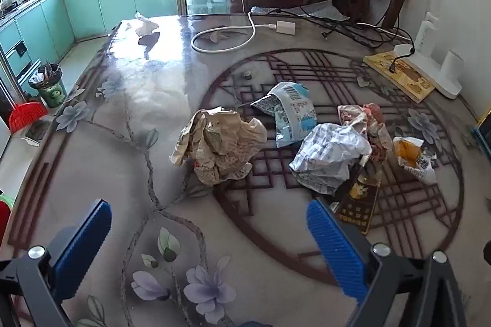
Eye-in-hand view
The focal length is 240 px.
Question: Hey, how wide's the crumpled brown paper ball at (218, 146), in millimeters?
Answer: 71 mm

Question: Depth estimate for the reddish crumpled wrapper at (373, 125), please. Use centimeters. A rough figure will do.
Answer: 21 cm

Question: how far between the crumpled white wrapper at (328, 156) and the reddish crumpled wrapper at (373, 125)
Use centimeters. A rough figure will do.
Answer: 7 cm

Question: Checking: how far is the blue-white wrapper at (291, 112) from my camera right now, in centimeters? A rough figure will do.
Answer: 27 cm

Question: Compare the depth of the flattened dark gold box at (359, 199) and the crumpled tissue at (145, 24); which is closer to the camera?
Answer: The flattened dark gold box

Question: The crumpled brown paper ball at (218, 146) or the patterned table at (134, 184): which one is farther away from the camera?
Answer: The patterned table

